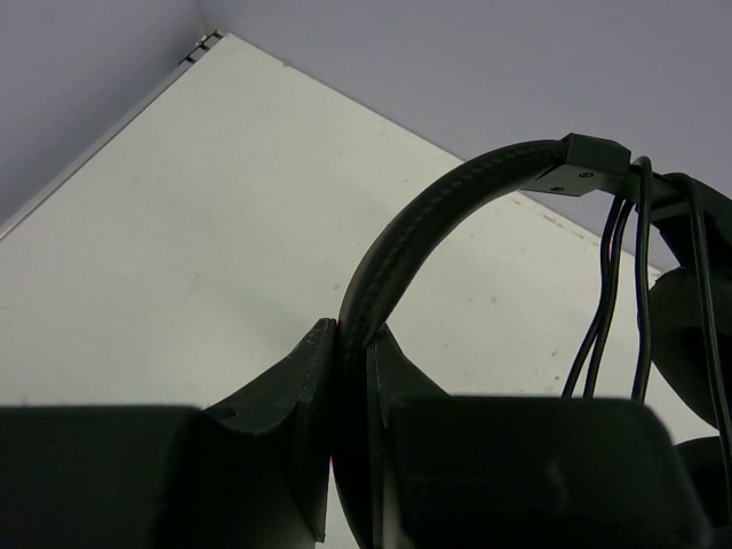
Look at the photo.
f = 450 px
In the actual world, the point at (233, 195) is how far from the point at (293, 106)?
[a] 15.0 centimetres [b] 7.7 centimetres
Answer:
[a] 15.0 centimetres
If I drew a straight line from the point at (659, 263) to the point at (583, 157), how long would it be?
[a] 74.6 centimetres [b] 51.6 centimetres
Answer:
[b] 51.6 centimetres
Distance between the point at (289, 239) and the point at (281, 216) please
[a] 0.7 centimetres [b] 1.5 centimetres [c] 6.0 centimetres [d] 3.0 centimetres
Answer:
[d] 3.0 centimetres
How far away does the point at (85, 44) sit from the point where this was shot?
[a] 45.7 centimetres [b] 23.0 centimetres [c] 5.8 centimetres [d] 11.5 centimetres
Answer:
[a] 45.7 centimetres
